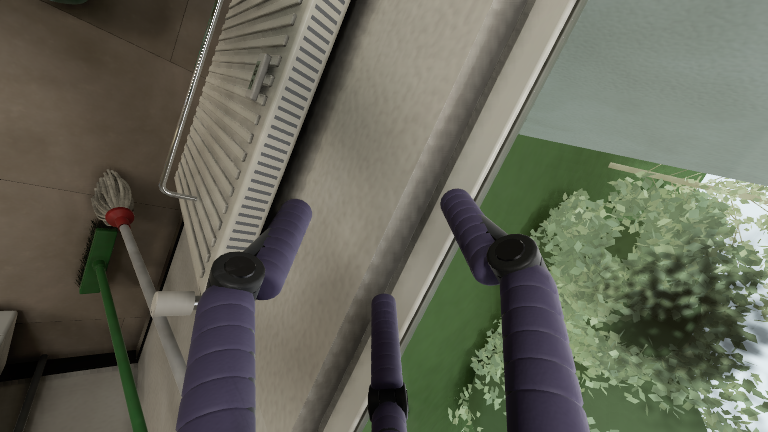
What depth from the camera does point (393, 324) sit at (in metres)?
0.138

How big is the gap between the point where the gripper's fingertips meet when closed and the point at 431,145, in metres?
0.233

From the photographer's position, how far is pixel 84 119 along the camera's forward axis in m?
0.929

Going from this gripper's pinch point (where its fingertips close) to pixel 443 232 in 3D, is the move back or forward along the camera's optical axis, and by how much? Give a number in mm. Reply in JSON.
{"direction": "forward", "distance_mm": 181}

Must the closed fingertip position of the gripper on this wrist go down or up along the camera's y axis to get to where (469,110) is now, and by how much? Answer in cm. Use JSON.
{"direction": "up", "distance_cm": 15.0}

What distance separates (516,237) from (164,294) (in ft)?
2.076

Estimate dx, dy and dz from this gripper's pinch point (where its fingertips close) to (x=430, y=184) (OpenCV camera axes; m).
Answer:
(0.063, -0.059, 0.230)

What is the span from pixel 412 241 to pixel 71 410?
5.047ft

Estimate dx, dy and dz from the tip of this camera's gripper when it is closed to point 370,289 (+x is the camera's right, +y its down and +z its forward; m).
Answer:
(-0.016, 0.082, 0.243)

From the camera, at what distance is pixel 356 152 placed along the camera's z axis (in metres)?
0.416

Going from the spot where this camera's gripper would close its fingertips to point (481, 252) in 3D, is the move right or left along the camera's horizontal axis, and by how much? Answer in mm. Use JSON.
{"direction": "right", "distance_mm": 32}

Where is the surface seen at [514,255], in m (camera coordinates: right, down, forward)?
(0.035, 0.011, 0.075)

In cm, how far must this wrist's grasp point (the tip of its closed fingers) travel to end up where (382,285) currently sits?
26.8

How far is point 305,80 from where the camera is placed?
0.451 m

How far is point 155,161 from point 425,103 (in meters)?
1.215

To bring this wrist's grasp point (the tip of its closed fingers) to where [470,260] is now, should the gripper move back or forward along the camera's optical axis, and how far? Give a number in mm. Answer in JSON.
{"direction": "back", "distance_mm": 41}

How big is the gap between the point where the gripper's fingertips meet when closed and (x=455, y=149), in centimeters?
26.5

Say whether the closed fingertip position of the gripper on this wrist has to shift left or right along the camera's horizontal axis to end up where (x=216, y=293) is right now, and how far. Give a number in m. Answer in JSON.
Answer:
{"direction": "left", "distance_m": 0.041}

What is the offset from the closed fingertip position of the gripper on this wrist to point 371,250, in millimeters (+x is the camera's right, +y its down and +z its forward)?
(-14, 27, 224)

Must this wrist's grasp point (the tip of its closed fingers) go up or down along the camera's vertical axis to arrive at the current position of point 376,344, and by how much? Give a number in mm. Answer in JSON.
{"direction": "down", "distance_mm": 43}
